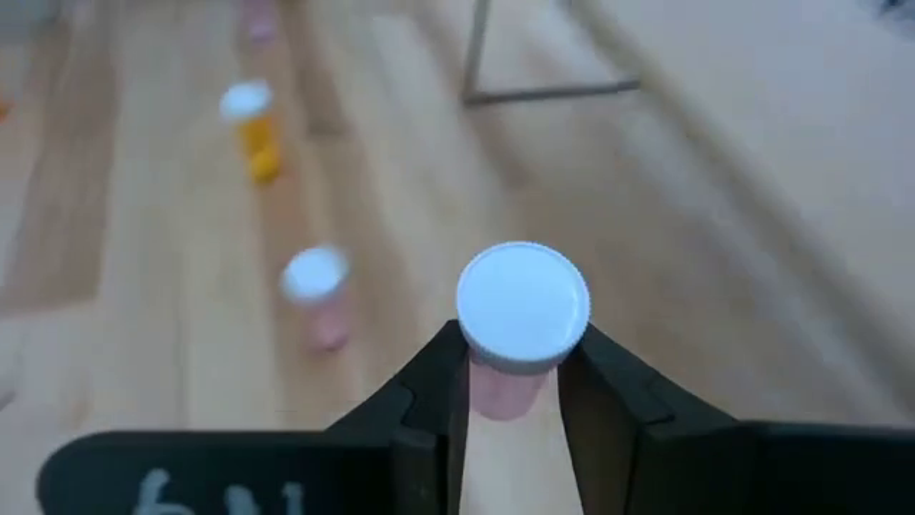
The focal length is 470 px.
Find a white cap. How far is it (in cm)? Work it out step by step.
Pixel: (522, 299)
Edge pixels: (473, 258), (568, 353)
Apparent span = √((568 - 473)² + (353 - 258)²) = 134 px
True span ≈ 2.5 cm
Distance = focal length · true span / apparent span = 470 · 2.5 / 134 = 8.8 cm
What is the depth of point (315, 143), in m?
0.358
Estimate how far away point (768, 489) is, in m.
0.041
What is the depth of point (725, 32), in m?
0.238
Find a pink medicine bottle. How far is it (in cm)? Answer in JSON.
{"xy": [503, 389], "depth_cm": 9.8}
